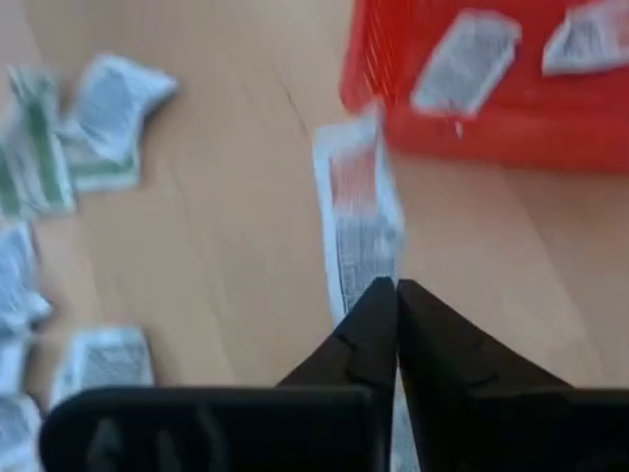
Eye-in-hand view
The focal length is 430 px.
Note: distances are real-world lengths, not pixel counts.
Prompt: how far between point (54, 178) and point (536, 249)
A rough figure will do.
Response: approximately 0.22 m

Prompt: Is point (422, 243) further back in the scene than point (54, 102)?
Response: no

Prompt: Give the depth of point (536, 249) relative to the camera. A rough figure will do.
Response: approximately 0.17 m

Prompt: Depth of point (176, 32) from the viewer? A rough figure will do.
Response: approximately 0.23 m

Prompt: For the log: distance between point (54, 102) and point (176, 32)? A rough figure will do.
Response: approximately 0.07 m

